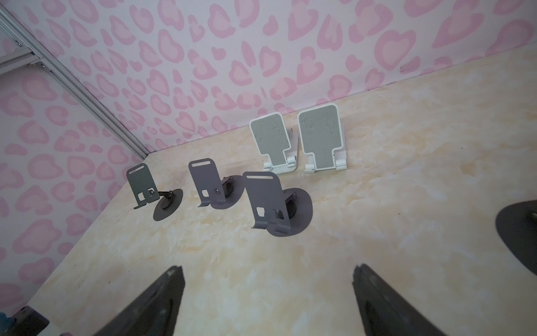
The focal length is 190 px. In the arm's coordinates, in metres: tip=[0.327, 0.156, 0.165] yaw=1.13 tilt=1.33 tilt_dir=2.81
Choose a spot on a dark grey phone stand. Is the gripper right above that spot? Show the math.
Dark grey phone stand: at (282, 209)
Where the gripper would land: (329, 334)
Offset right in the image ≈ -0.019 m
Offset up in the image ≈ 0.114 m
Image right, in the arm's axes = (cos(yaw), sin(yaw)) = (cos(1.13), sin(1.13)) = (0.427, 0.904)
Image up, in the arm's axes = (-sin(yaw), cos(yaw)) = (-0.904, 0.427)
Move = offset right × image right + offset up × image up = -0.019 × (0.427, 0.904) + 0.114 × (-0.904, 0.427) = (-0.111, 0.032) m
New position = tip + move = (0.327, 0.156) + (-0.111, 0.032) = (0.216, 0.188) m
Distance to move = √((-0.111)² + 0.032²) = 0.116 m
Lined up (within 0.02 m)? 0.116 ≥ 0.02, so no
